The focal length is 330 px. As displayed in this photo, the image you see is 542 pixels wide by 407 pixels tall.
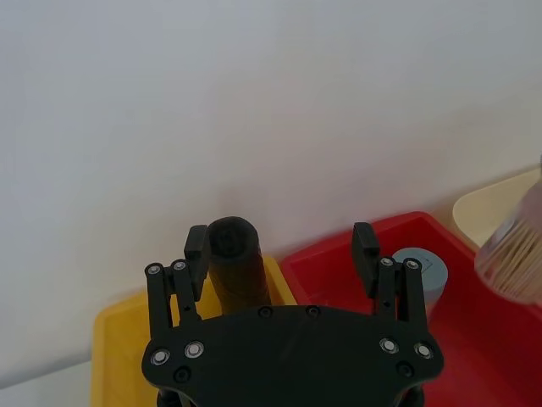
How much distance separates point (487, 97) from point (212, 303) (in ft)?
1.140

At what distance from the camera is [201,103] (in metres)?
0.230

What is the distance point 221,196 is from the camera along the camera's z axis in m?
0.287

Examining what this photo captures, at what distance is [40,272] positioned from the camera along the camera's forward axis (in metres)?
0.276

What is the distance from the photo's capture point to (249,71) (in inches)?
9.09

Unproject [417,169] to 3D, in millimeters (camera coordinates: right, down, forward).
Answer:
(156, -37, 351)

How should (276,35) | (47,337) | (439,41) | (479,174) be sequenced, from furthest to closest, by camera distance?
(479,174), (47,337), (439,41), (276,35)

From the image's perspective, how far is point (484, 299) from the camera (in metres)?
0.317

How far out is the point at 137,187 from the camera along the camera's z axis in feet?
0.847

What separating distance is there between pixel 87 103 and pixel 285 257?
234mm

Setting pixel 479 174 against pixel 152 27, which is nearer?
pixel 152 27

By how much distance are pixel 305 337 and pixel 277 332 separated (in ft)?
0.033

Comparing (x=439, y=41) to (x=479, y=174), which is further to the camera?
(x=479, y=174)

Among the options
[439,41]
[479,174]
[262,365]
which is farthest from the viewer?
[479,174]

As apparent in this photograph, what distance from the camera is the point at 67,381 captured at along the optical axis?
34.3 cm

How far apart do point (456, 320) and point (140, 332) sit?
0.329 meters

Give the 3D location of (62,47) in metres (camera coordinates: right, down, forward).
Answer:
(-0.118, -0.089, 0.187)

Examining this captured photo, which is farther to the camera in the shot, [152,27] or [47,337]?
[47,337]

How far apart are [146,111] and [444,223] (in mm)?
369

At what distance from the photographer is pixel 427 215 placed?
376mm

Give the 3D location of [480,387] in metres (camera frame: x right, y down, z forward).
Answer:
(0.192, 0.167, 0.301)

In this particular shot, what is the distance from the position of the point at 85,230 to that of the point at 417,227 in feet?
1.103

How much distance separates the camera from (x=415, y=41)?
269 mm
